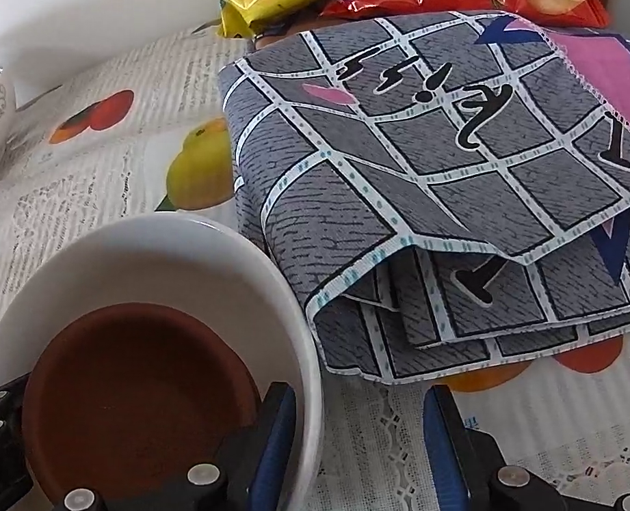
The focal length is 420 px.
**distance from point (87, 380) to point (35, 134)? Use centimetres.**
32.1

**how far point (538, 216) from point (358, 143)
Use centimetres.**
7.1

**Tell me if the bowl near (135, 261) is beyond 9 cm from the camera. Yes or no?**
Yes.

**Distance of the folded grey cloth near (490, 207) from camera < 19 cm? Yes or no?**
Yes.

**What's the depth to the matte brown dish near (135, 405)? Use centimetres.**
11.9

